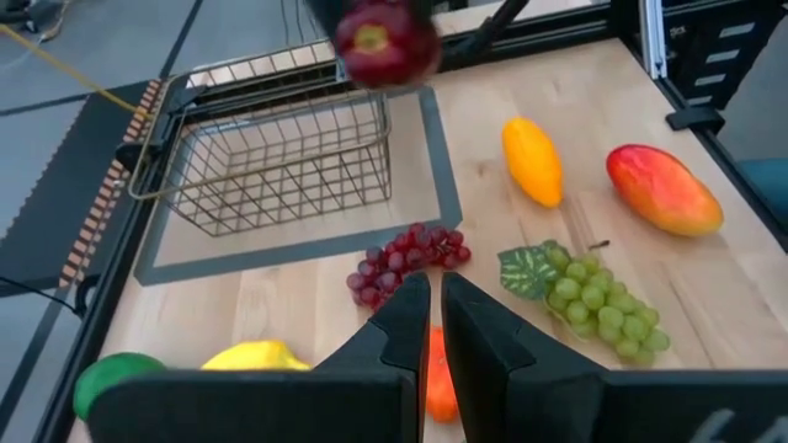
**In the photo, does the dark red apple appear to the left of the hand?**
yes

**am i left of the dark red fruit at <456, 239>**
yes

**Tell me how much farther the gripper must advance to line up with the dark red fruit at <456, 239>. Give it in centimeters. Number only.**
29.3

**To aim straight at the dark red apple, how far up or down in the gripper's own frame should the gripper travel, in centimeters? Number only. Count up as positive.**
7.6

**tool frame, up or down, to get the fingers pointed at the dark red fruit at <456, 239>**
down

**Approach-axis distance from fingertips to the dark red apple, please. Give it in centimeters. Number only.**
15.4

